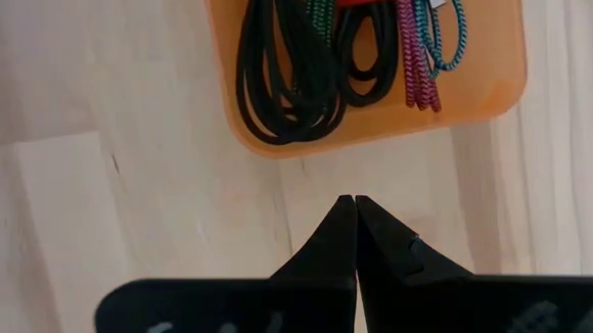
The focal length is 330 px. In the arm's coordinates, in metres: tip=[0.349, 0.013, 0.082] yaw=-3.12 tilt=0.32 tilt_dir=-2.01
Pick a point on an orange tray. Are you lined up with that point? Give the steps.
Orange tray: pixel (491, 78)
Going straight down, the gripper lands at: (319, 172)
Gap right in the image: about 0.111 m
Gap up in the image: about 0.060 m
Image right, in the arm's axes = (cos(yaw), sin(yaw)) = (cos(-3.12), sin(-3.12)) = (-1.000, -0.022)
Image up, in the arm's axes = (-sin(yaw), cos(yaw)) = (0.022, -1.000)
Move = gap right * image right + gap up * image up = 0.111 * (-1.000, -0.022) + 0.060 * (0.022, -1.000) = (-0.110, -0.062) m
Goal = tip + move = (0.349, 0.013) + (-0.110, -0.062) = (0.239, -0.049) m
Length of the move = sqrt((-0.110)^2 + (-0.062)^2) = 0.126 m
Lined up (within 0.02 m)? 0.126 >= 0.02, so no
